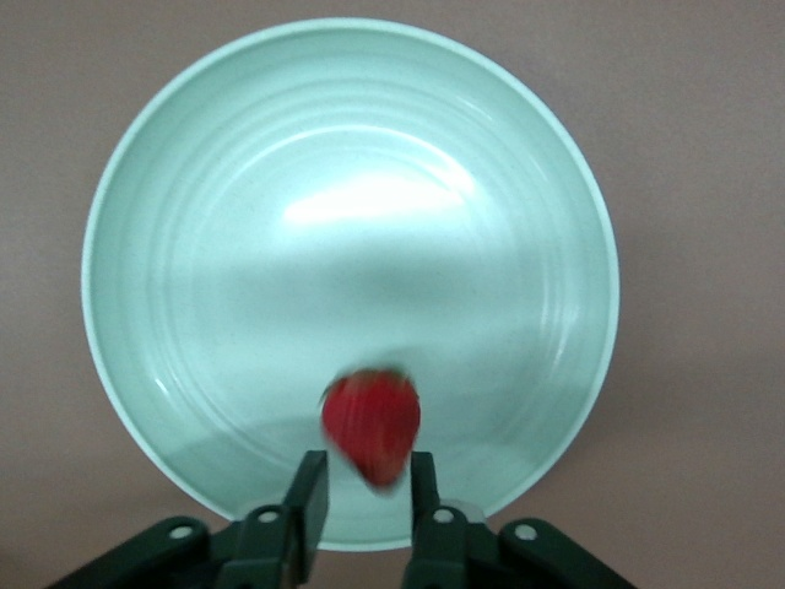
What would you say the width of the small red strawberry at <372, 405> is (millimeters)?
32 mm

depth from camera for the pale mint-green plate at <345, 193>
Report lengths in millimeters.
189 mm

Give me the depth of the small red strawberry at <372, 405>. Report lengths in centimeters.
15.7 cm

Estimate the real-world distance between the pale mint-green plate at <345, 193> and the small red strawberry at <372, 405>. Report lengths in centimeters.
8.4 cm

